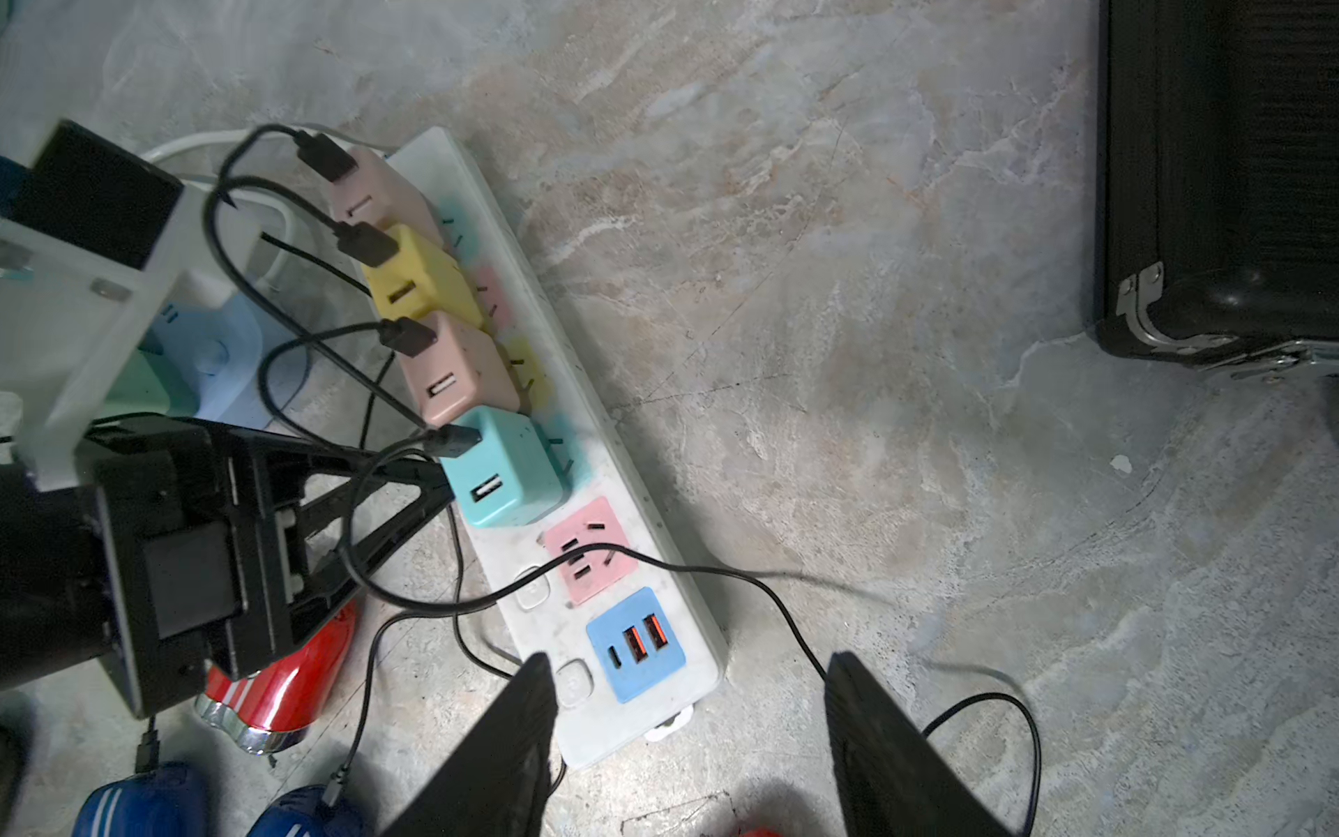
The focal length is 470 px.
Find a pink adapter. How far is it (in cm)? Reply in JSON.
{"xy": [457, 376], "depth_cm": 18.2}
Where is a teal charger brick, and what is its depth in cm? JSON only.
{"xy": [504, 480], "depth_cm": 17.3}
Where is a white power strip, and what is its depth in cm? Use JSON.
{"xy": [602, 722], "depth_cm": 19.8}
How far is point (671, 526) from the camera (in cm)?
23.7
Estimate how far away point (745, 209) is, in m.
0.259
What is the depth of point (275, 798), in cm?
24.2
